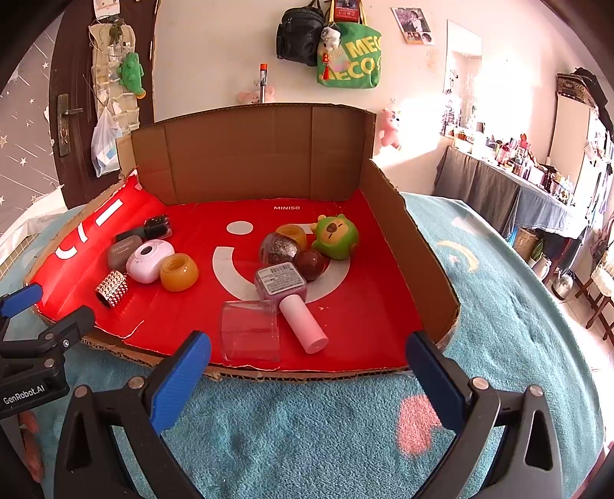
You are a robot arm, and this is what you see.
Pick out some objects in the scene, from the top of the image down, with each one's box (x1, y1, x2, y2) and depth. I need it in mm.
pink plush toy: [238, 85, 275, 104]; 976 mm
red cardboard box: [26, 104, 459, 379]; 306 mm
pink plush toy: [379, 108, 401, 150]; 1040 mm
green bear toy: [311, 214, 359, 260]; 212 mm
yellow ring: [276, 224, 308, 250]; 235 mm
pink toy camera: [126, 239, 175, 284]; 176 mm
brown round ball: [293, 249, 325, 282]; 194 mm
yellow ring: [160, 253, 199, 292]; 176 mm
pink nail polish bottle: [255, 262, 328, 354]; 173 mm
clear plastic box: [220, 300, 280, 362]; 146 mm

